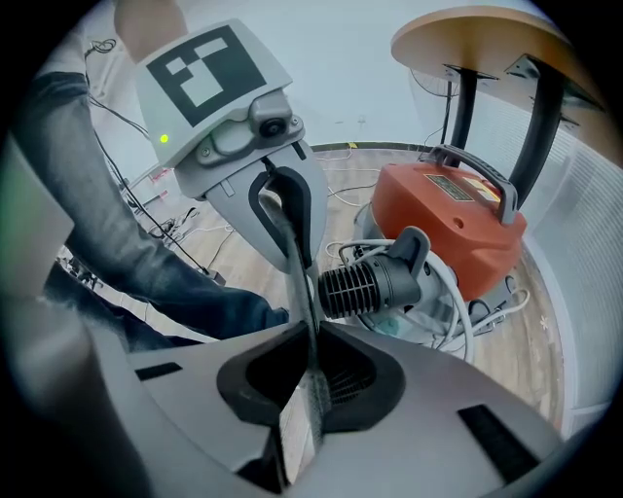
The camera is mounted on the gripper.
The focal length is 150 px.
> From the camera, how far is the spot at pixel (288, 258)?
13 cm
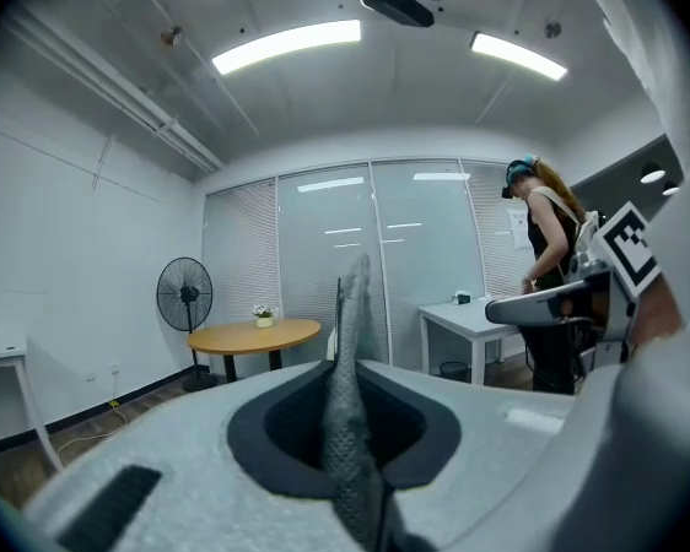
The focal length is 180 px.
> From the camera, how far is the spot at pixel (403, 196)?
187 cm
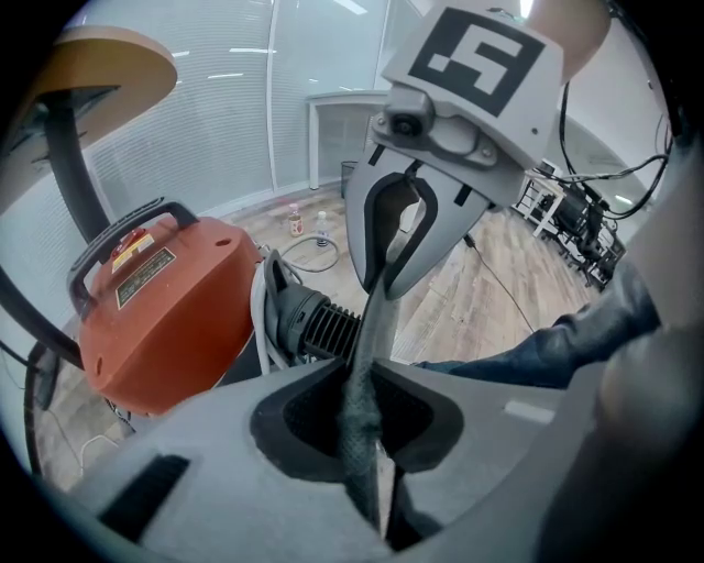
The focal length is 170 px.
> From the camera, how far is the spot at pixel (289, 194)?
125 cm
